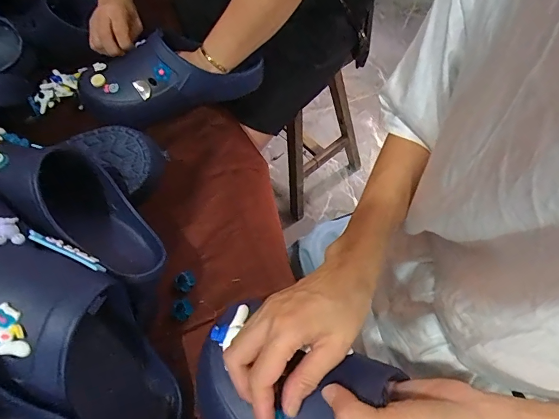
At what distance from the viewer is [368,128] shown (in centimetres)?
146.2

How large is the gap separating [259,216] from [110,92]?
0.299 meters

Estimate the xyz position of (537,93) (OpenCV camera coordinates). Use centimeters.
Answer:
(14.1, -6.4, 20.7)

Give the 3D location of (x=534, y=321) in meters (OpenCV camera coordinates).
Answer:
(0.151, 0.066, 0.224)

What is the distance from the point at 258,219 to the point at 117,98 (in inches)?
11.35

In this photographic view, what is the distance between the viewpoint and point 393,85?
0.384m

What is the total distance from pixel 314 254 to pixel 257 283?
0.148 meters

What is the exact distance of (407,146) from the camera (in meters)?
0.379

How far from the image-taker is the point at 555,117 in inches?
7.57

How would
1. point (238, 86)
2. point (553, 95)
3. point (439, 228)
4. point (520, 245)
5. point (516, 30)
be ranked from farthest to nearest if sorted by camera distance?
1. point (238, 86)
2. point (439, 228)
3. point (520, 245)
4. point (516, 30)
5. point (553, 95)

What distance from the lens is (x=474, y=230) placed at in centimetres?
27.9

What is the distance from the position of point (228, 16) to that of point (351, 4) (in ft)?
0.963

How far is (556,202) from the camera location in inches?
8.01

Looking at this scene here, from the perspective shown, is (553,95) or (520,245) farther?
(520,245)

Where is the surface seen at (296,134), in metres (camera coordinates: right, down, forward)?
(0.047, -0.205, 1.024)

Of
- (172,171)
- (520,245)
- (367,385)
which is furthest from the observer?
(172,171)

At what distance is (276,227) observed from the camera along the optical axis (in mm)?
503

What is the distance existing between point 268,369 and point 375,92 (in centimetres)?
149.0

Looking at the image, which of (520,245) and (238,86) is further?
(238,86)

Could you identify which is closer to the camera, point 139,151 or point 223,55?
point 139,151

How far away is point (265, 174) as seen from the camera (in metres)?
0.567

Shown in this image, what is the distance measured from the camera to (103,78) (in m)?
0.570

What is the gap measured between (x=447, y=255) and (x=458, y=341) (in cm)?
9.3
